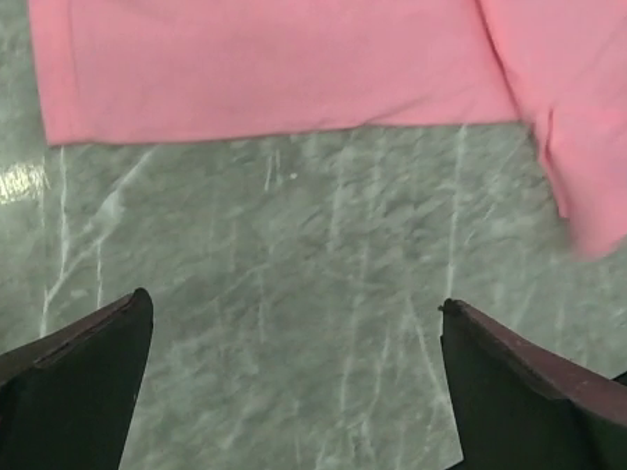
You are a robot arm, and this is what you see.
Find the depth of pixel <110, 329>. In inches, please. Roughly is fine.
About 5 inches
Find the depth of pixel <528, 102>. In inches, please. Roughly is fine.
About 18 inches
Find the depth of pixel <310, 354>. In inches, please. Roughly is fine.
About 15 inches
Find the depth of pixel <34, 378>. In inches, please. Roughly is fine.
About 4 inches
